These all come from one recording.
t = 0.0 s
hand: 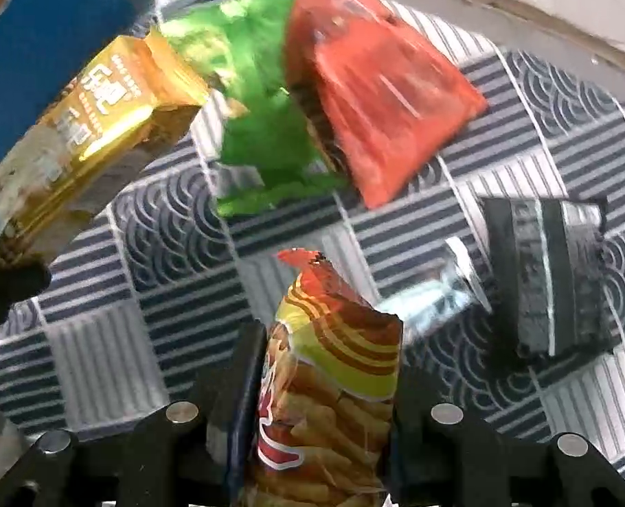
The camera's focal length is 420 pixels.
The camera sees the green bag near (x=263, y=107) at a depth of 213 mm.
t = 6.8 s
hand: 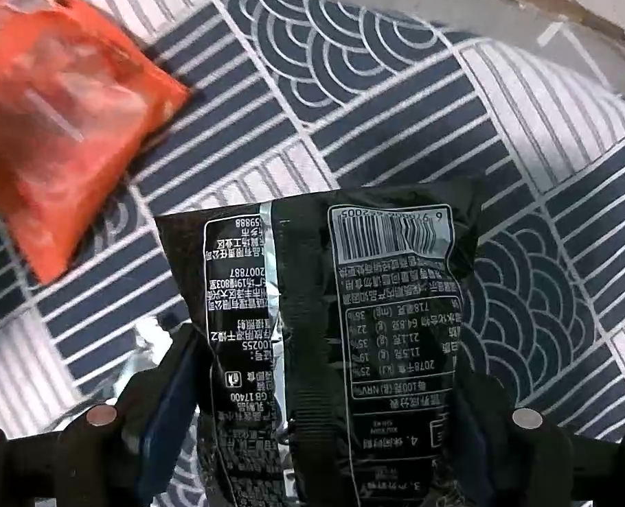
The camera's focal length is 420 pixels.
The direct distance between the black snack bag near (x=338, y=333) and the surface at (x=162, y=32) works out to 150 mm.
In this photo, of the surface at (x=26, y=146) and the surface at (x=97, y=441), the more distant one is the surface at (x=26, y=146).
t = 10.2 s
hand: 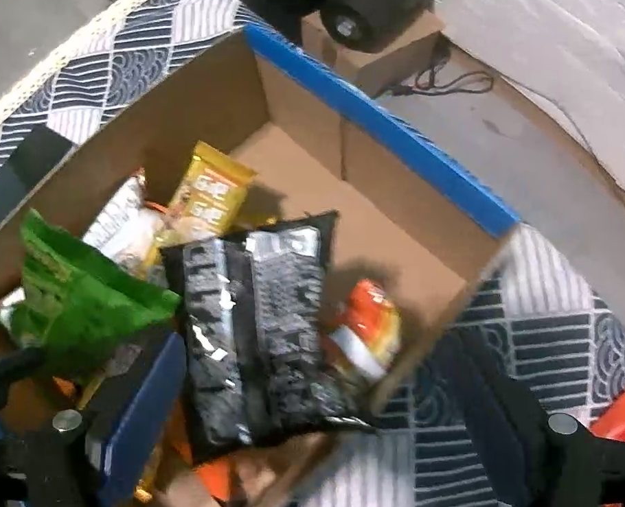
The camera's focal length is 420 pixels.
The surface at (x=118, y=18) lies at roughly 415 mm from the camera.
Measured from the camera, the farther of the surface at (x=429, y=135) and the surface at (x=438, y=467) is the surface at (x=429, y=135).
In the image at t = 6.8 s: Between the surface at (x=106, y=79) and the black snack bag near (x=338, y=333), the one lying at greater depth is the surface at (x=106, y=79).
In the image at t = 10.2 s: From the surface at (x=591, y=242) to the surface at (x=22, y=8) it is 1848 mm.
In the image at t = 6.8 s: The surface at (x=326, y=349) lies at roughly 96 mm from the camera.
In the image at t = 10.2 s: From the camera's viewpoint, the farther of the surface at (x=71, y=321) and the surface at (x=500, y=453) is the surface at (x=71, y=321).
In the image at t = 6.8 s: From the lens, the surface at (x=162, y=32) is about 160 mm away.
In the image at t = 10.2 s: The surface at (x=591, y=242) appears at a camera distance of 681 mm.
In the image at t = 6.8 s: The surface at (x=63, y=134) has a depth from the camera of 147 mm.
